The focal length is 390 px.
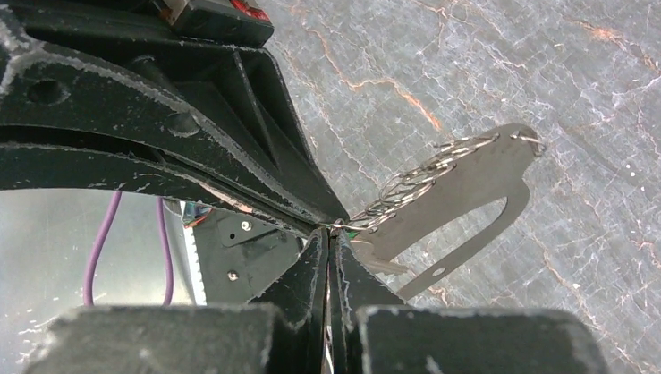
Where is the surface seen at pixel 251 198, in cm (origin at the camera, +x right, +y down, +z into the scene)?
(-2.8, 0.4, 13.9)

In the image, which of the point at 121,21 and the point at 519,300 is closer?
the point at 121,21

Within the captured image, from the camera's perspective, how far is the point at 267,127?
0.158 metres

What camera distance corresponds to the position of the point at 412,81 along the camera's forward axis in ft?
1.305

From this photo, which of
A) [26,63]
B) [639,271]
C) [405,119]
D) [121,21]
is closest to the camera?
[26,63]

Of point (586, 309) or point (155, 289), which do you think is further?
point (155, 289)

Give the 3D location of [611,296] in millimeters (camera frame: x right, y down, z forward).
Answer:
(219, 85, 296)

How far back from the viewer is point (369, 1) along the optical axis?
1.448 ft

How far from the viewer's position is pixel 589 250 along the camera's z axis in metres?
0.309

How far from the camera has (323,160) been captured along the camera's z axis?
0.406 m

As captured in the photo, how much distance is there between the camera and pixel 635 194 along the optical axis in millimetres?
309

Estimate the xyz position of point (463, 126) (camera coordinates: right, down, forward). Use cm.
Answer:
(12.7, -5.8, 36.9)

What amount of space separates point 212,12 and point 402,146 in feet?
0.926

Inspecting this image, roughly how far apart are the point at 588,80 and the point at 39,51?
39.9cm

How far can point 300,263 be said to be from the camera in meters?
0.106

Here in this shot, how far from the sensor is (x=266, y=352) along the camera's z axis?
3.2 centimetres

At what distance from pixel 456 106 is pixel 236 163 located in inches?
11.90

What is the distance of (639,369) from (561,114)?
8.29 inches

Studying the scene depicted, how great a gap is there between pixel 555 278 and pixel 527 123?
5.45 inches

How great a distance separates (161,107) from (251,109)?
0.043m

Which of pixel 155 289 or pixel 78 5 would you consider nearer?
pixel 78 5

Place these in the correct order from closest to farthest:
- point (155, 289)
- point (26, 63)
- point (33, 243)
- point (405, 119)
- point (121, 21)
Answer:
point (26, 63)
point (121, 21)
point (405, 119)
point (155, 289)
point (33, 243)

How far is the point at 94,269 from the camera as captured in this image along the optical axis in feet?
1.497
